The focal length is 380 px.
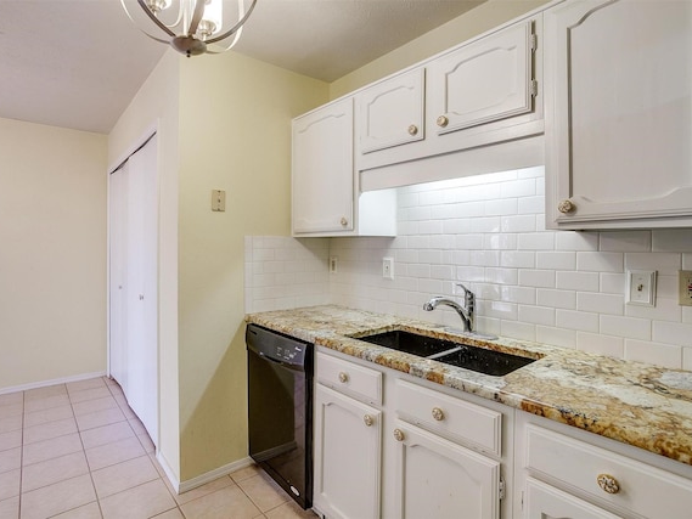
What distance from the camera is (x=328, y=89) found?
260 cm

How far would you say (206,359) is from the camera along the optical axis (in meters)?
2.03

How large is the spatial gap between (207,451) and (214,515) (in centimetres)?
33

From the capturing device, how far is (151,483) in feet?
6.66

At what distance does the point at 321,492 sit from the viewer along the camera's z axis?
1.70 meters

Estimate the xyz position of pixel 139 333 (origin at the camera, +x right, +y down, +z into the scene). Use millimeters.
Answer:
(-1470, 526, 2653)

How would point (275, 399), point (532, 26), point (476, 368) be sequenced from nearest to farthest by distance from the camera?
1. point (532, 26)
2. point (476, 368)
3. point (275, 399)

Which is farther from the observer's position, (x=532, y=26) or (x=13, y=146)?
(x=13, y=146)

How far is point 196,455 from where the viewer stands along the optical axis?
6.56 feet

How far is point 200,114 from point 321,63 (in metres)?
0.82

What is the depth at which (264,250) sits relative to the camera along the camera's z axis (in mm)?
2249

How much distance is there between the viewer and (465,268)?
1.82 metres

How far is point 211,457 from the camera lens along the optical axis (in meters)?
2.05

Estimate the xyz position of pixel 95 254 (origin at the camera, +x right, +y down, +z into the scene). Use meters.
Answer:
(-2.45, -0.05, 3.64)

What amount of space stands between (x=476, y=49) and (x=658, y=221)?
0.85 meters

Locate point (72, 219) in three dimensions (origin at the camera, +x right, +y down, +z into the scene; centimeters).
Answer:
(-259, -38, 351)

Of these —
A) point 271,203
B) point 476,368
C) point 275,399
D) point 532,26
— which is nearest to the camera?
point 532,26

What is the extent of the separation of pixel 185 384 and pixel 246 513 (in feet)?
2.25

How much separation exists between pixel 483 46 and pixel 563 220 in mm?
703

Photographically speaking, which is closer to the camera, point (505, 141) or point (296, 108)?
point (505, 141)

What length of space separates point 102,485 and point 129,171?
215 cm

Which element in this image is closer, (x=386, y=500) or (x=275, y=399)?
(x=386, y=500)

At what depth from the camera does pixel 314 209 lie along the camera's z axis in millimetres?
2188
